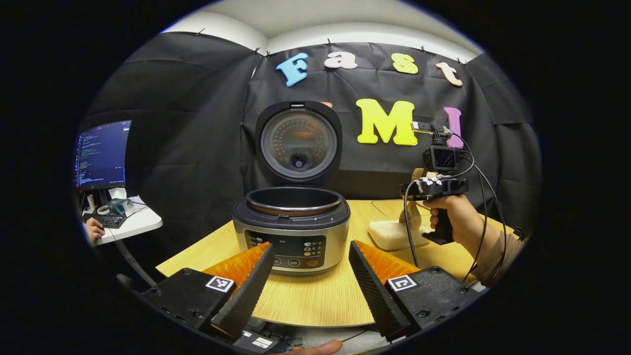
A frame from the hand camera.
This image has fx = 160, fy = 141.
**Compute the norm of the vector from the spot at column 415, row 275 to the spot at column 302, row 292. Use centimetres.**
about 22 cm

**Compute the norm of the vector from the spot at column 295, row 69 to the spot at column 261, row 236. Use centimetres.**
about 115 cm

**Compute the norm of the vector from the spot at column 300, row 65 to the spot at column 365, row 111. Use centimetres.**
about 61 cm

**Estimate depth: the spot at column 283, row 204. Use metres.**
about 0.38 m

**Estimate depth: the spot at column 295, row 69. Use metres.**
about 0.83 m

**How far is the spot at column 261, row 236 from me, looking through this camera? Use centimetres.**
about 21 cm

